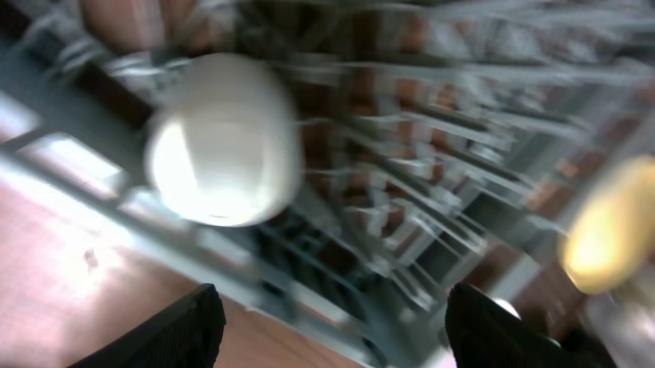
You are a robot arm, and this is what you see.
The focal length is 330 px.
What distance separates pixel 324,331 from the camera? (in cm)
20
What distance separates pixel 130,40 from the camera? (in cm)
18
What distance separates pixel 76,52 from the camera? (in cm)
18
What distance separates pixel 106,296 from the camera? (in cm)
24
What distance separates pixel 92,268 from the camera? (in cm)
23
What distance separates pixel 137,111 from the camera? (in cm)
20
